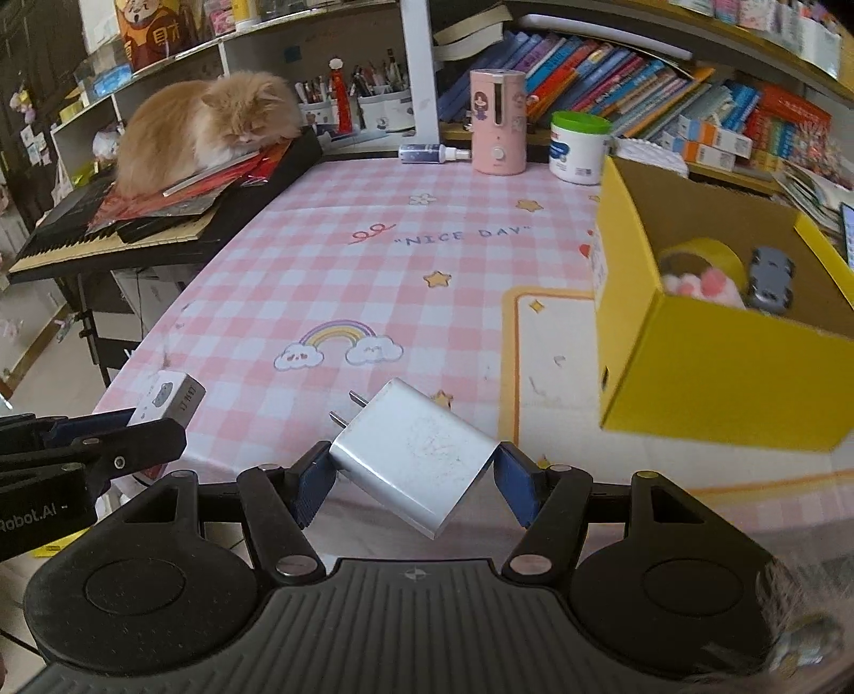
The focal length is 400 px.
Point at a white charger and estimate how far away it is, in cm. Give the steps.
Pixel: (421, 459)
Endpoints: (356, 415), (465, 491)
Span in pixels = √((465 − 356)² + (491 − 415)²) = 133 px
Real span ≈ 4.4 cm
Depth = focal length × real span / span in pixels = 400 × 4.4 / 133 = 13.2 cm
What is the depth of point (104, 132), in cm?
83.8
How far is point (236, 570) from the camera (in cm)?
5.2
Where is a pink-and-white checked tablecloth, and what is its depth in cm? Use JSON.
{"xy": [342, 266], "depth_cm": 41.3}
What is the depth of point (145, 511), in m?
0.065
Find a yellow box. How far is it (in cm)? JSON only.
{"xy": [720, 375], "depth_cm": 18.2}
